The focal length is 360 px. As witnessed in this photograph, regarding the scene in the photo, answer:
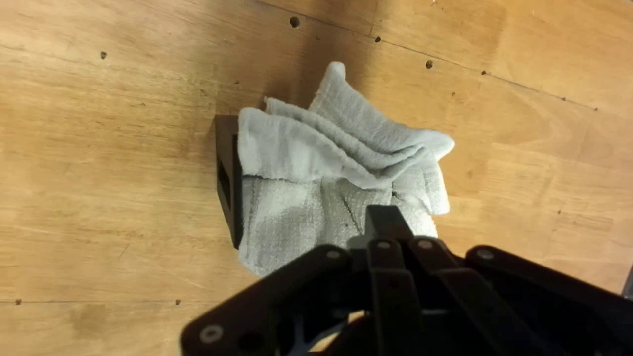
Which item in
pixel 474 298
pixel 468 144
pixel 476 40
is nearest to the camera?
pixel 474 298

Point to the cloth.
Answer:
(296, 212)

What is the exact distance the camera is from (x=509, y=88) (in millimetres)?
452

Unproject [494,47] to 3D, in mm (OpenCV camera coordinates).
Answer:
(209, -157, 429)

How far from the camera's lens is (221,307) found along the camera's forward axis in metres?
0.094

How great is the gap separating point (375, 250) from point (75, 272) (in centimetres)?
32.9

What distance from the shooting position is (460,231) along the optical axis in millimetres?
485

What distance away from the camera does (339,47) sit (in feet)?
1.200

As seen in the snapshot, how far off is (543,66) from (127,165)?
495 mm

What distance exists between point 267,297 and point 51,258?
0.323 meters

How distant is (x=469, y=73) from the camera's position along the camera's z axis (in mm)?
426

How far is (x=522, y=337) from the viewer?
0.076 meters

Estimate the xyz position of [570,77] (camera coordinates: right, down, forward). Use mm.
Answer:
(335, -136, 482)

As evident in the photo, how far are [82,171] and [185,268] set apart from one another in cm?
13.2

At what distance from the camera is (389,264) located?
0.373 ft

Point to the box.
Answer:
(227, 182)

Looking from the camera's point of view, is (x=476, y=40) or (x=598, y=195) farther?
(x=598, y=195)

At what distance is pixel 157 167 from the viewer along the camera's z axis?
336 mm

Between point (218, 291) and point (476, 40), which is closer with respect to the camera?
point (218, 291)
